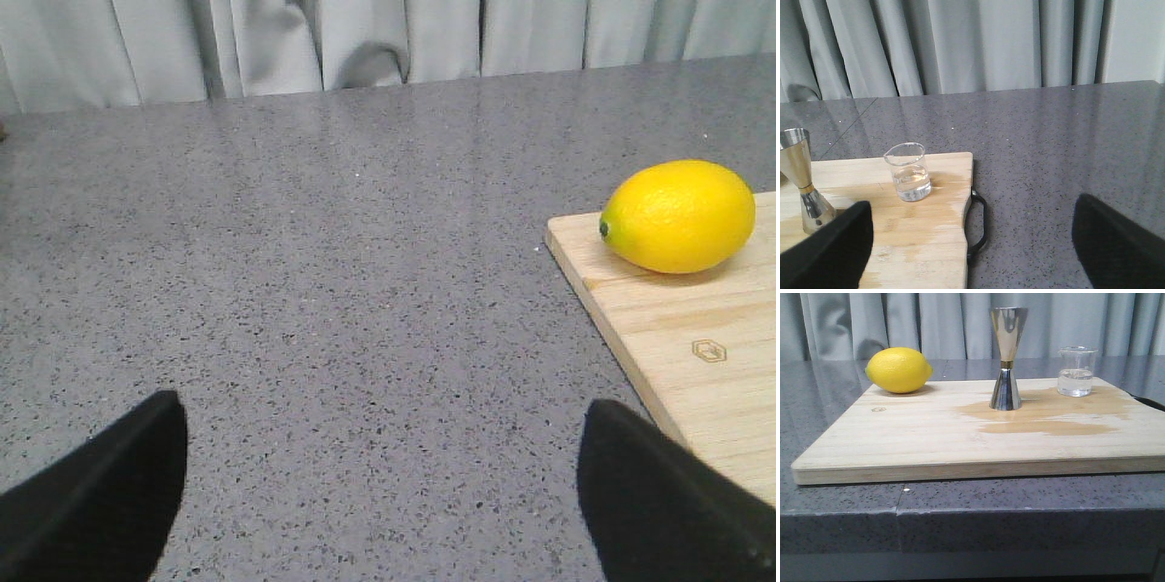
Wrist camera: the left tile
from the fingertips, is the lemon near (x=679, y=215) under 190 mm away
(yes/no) No
